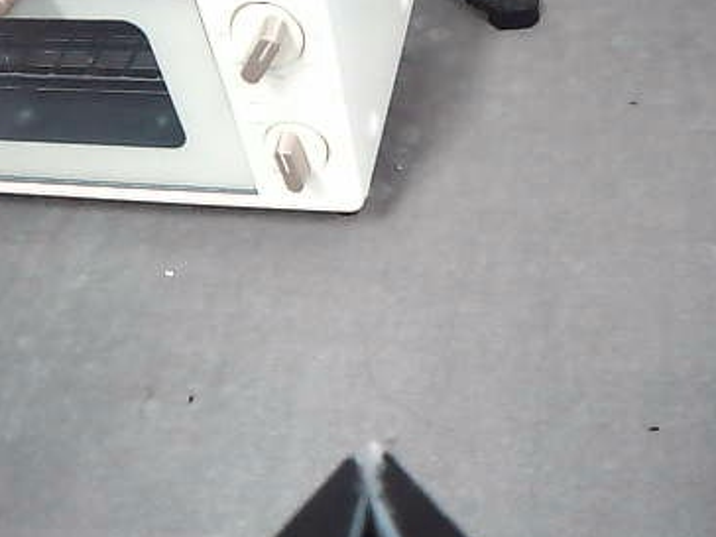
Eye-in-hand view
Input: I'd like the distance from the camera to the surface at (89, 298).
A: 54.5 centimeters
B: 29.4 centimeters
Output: A
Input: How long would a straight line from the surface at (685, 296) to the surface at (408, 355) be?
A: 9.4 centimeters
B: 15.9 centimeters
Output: B
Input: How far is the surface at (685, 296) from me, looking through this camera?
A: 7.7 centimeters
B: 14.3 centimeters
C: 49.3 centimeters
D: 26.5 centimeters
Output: C
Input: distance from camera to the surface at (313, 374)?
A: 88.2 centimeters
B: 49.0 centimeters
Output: B
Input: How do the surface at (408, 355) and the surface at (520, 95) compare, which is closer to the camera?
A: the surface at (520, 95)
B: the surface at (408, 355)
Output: B
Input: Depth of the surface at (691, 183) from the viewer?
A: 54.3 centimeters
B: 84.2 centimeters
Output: A
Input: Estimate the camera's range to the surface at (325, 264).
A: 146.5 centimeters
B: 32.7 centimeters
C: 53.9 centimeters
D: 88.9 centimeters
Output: C
